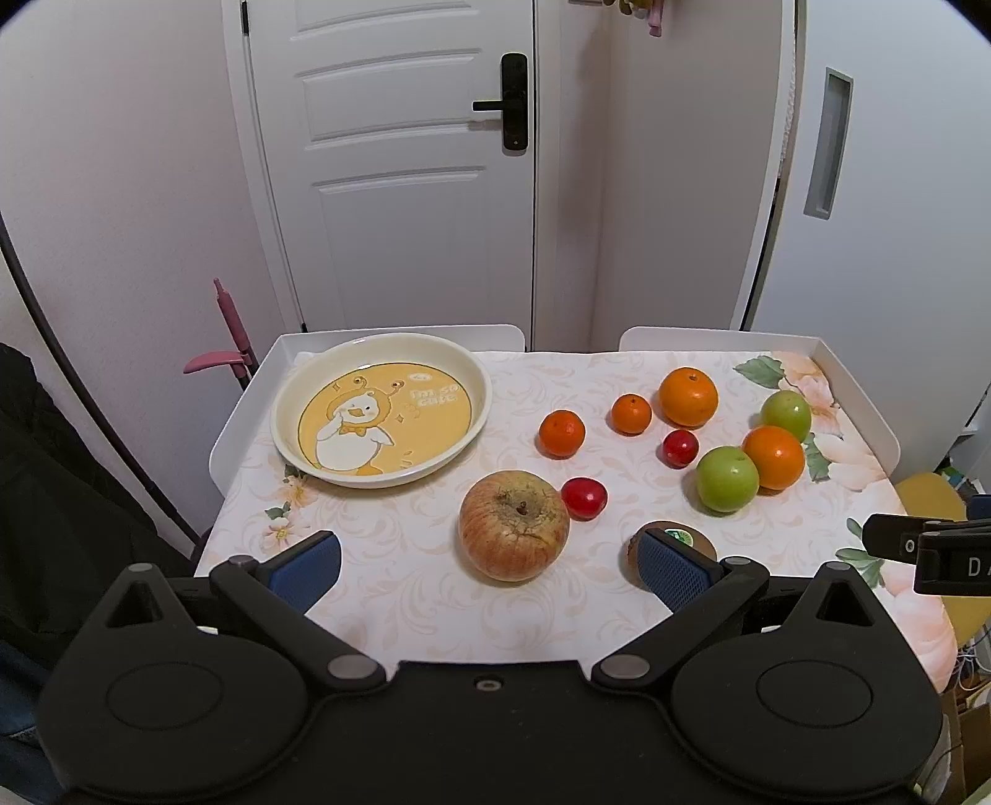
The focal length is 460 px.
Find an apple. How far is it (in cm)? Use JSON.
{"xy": [514, 524], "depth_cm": 27.0}
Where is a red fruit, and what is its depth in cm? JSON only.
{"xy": [583, 496], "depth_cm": 33.1}
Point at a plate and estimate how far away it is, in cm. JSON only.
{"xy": [376, 412], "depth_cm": 42.5}
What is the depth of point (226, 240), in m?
1.019
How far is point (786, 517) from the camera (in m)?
0.327
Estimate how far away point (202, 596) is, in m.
0.082
